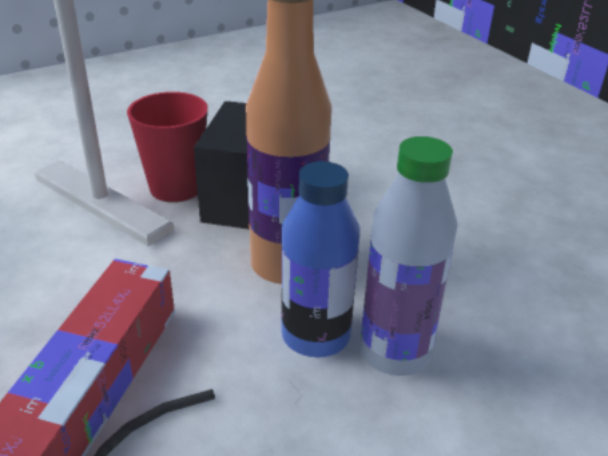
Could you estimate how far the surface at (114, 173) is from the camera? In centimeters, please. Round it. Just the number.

67

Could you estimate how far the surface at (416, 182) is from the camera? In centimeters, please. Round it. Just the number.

39

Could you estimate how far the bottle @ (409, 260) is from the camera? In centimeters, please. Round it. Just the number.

41

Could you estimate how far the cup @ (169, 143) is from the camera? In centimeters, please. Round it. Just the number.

59

